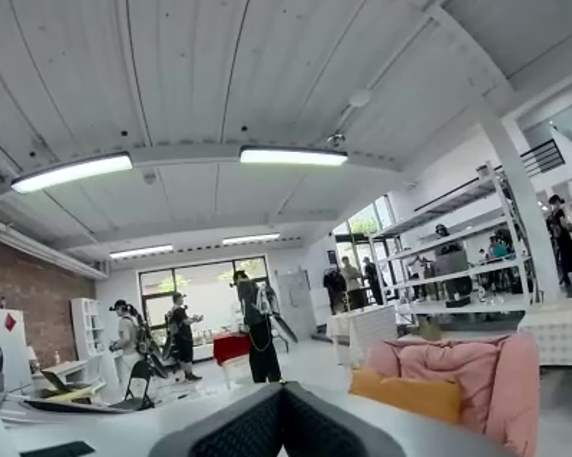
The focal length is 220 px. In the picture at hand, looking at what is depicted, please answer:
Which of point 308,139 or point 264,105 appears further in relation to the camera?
point 308,139

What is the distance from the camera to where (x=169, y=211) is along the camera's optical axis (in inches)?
127.15

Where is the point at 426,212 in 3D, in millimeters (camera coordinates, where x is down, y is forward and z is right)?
(-254, 2450, 1707)

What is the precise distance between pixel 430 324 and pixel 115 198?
4.394 meters

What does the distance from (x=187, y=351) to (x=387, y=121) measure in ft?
14.583

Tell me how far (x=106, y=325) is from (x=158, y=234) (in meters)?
2.790

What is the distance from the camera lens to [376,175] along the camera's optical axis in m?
3.547

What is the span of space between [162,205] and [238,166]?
132.5 centimetres

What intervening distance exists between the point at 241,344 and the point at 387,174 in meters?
3.457

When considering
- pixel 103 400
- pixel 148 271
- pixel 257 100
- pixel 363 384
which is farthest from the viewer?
pixel 148 271

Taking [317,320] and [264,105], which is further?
[317,320]

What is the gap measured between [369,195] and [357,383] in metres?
3.741

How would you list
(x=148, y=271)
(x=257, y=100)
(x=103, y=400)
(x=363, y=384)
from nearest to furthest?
(x=363, y=384)
(x=257, y=100)
(x=103, y=400)
(x=148, y=271)

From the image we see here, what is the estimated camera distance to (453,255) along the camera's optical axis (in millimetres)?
2126

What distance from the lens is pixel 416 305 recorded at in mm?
2734

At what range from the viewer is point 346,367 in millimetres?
2560

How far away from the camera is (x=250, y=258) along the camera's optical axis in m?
5.414

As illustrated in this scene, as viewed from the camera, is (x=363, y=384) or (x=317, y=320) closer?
(x=363, y=384)

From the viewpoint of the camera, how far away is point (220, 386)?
2.634 meters

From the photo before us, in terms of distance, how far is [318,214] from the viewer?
14.965 ft

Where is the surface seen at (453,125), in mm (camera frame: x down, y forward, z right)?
(-1394, 2334, 2061)

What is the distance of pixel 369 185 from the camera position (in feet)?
12.542

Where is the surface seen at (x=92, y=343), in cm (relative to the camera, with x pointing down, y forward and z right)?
(200.6, 298.7, -381.1)
